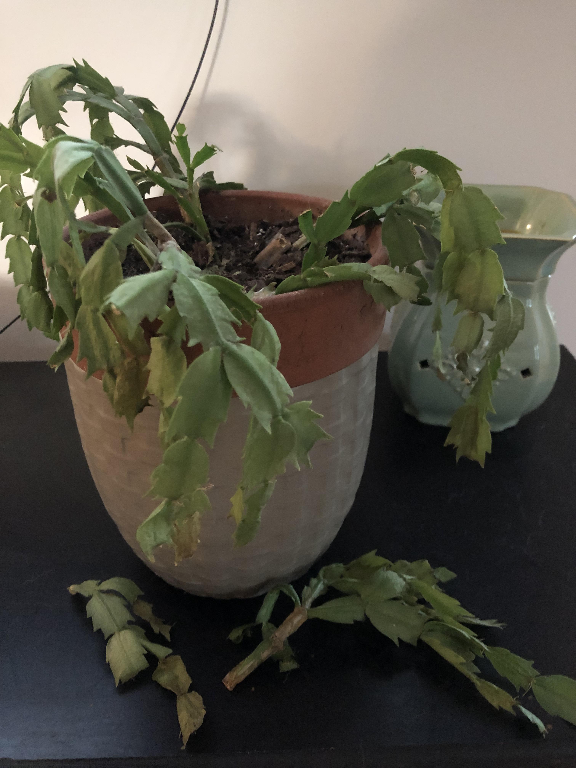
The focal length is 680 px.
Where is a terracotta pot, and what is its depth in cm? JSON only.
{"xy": [312, 375], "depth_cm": 31.9}
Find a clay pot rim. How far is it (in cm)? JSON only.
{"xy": [273, 298], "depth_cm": 29.5}
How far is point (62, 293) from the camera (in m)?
0.266
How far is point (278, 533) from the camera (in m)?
0.353
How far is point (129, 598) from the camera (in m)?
0.379
